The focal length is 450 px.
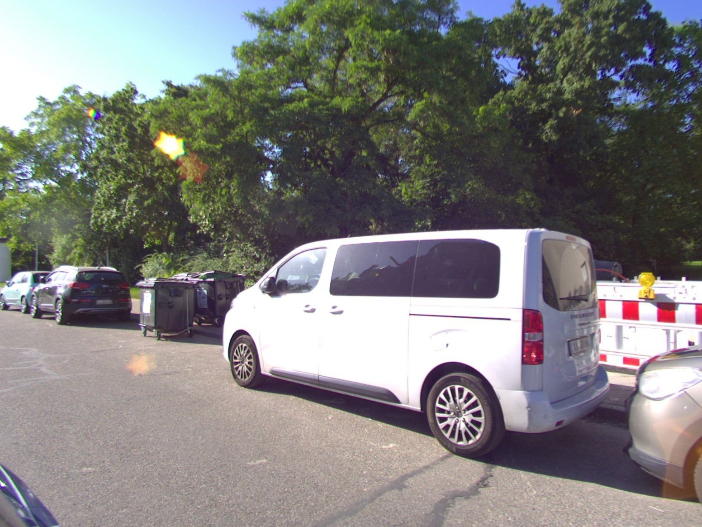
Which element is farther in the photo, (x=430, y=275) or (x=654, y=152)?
(x=654, y=152)

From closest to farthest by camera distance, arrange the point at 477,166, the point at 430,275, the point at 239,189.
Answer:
1. the point at 430,275
2. the point at 239,189
3. the point at 477,166

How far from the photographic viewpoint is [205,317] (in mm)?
11949

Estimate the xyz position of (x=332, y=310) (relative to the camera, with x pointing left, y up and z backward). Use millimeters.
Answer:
(185, -482, -4752)

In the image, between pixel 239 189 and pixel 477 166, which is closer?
pixel 239 189

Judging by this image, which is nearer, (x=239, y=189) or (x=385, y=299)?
(x=385, y=299)

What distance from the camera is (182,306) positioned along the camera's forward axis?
34.6ft

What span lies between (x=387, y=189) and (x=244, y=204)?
4.89m

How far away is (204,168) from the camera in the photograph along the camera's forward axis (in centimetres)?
1180

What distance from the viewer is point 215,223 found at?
15.8 meters

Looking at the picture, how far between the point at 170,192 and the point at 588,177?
19.4 metres

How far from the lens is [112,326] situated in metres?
13.0

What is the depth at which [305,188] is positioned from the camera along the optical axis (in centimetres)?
1475

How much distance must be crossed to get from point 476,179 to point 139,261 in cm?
2016

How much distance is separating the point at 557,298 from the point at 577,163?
68.4ft

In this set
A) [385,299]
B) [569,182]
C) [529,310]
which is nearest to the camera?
[529,310]

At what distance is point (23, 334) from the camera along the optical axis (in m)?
10.9

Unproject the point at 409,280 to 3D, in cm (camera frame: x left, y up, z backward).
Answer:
(-54, -16, -416)

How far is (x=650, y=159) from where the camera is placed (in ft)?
68.5

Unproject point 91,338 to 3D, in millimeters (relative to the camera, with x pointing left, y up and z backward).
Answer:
(5712, -1612, -10263)

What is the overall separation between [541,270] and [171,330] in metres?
9.04

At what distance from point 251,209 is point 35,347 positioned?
6.97m

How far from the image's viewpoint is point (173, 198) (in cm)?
1926
